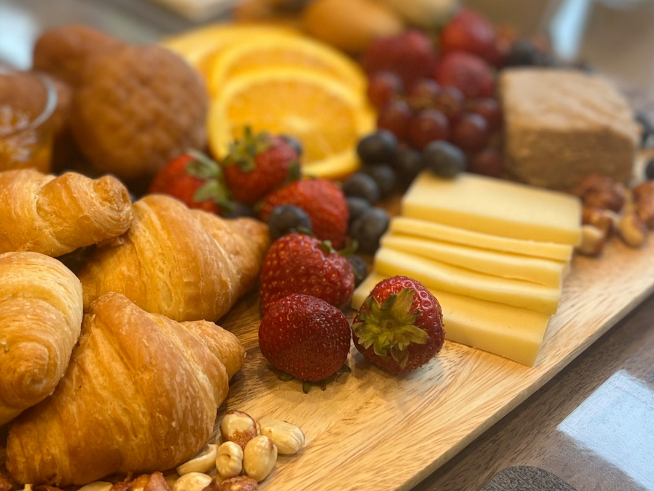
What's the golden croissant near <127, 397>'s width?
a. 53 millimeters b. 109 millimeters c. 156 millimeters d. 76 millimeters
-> a.
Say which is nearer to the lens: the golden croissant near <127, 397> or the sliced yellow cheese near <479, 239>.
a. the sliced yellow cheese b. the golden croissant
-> b.
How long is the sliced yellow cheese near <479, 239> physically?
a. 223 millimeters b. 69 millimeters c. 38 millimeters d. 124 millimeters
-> b.
